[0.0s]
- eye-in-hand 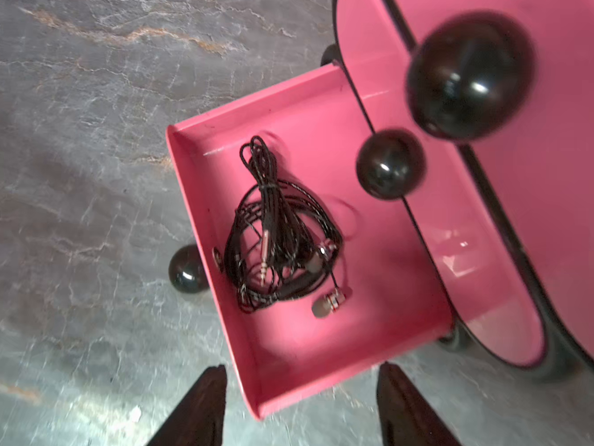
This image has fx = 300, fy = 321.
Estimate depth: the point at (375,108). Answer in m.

0.16

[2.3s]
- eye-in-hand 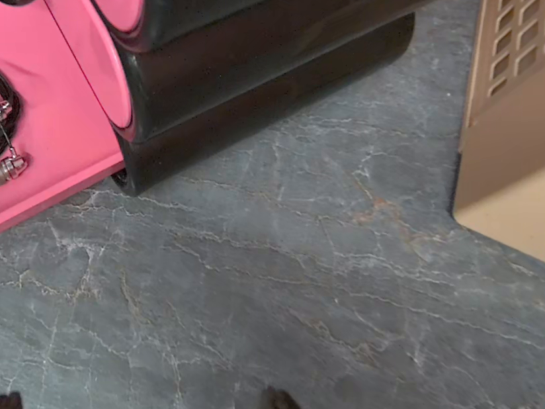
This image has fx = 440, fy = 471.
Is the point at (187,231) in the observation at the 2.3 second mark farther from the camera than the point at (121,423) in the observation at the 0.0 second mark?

Yes.

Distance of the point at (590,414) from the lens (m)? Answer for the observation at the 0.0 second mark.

0.21

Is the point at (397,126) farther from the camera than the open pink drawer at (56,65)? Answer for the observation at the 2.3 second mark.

Yes.

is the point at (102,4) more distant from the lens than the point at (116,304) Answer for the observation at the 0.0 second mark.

Yes.

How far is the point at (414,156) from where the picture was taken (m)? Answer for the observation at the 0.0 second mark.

0.13

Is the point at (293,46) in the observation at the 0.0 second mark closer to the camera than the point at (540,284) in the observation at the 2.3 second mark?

Yes.

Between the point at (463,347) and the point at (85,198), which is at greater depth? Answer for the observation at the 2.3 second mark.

point at (463,347)

